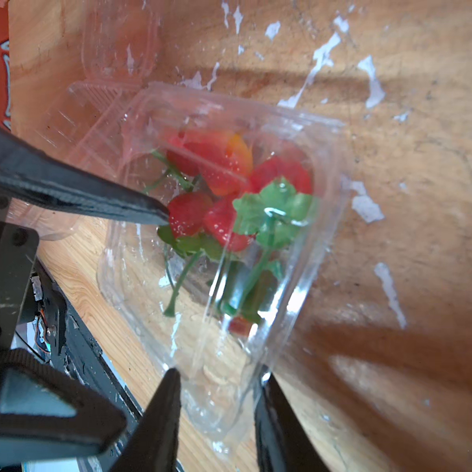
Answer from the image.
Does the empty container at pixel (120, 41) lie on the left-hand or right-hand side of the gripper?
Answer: Left.
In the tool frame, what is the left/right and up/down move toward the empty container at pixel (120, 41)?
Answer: 7.5 centimetres to the left, 11.8 centimetres up.
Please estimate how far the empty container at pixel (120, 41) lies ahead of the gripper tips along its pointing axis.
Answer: Approximately 16.6 centimetres.
